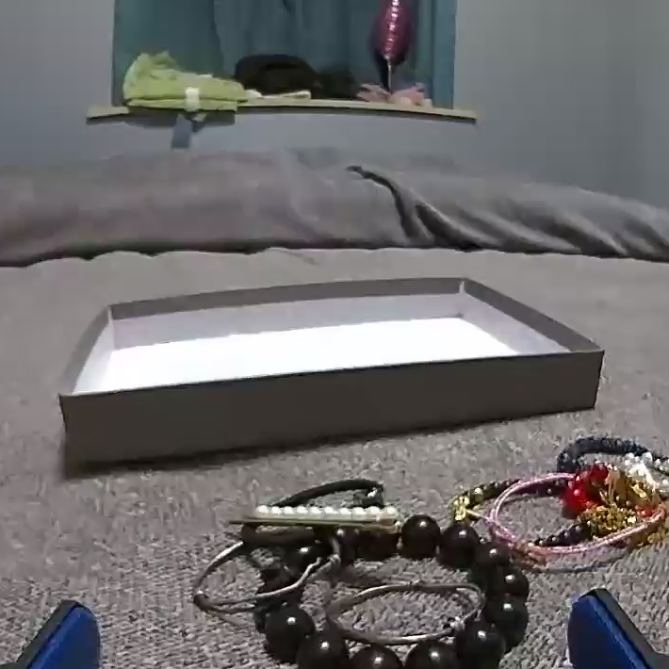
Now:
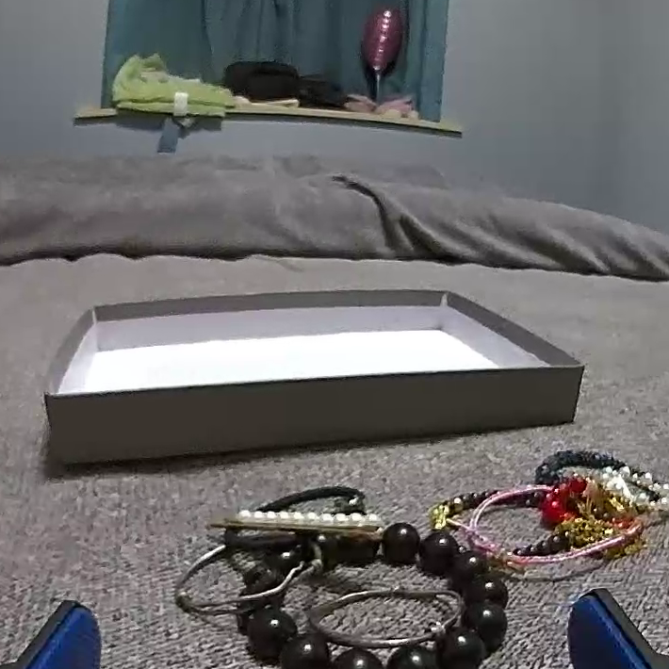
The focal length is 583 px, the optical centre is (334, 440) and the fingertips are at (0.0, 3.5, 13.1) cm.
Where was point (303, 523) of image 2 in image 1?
[321, 518]
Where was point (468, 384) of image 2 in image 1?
[488, 372]
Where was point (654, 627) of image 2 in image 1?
out of view
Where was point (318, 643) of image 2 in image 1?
[335, 640]
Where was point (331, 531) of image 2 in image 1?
[349, 526]
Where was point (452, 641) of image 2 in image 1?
[472, 636]
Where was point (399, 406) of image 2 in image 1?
[418, 396]
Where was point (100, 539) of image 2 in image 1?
[118, 540]
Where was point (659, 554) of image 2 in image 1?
out of view
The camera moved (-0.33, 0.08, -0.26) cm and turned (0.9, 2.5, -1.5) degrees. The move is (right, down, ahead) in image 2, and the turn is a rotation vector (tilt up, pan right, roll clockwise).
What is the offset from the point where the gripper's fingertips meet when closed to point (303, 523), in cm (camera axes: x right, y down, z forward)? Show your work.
In image 1: (321, 518)
Lens distortion: small
Corrected for the turn = (321, 518) rotated by (-0.9, -2.5, 1.5) degrees = (293, 527)
Shift in x = 293 - 303 = -10 px
Pixels from centre = 293 - 334 = -41 px
Depth = (focal length * move right - pixels from centre * move ahead) / shift = (583 * (-0.33) - (-41) * (-0.26)) / (-10) = (-192.39 - 10.66) / (-10) = -203.05 / (-10) = 20.3 cm
Right of the camera = (x - centre x) * depth / focal length = (303 - 334) * 20.3 / 583 = -1.1 cm
Down from the camera = (y - centre y) * depth / focal length = (523 - 440) * 20.3 / 583 = 2.9 cm
From the fingertips = (right, down, depth) - fingertips = (-1.1, 2.9, 20.3) - (0.0, 3.5, 13.1) = (-1.1, -0.6, 7.2) cm
Would closing now pinch that exact spot? no
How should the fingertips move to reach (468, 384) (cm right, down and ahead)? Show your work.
In image 1: (488, 372)
Lens distortion: small
Corrected for the turn = (488, 372) rotated by (-0.9, -2.5, 1.5) degrees = (462, 386)
Shift in x = 462 - 468 = -6 px, too small to triangulate
Depth ~ 29.7 cm
Right of the camera ~ 7.0 cm
Down from the camera ~ -2.9 cm
From the fingertips = (right, down, depth) - fingertips = (7.0, -2.9, 29.7) - (0.0, 3.5, 13.1) = (7.0, -6.4, 16.6) cm
Would closing now pinch that exact spot? no
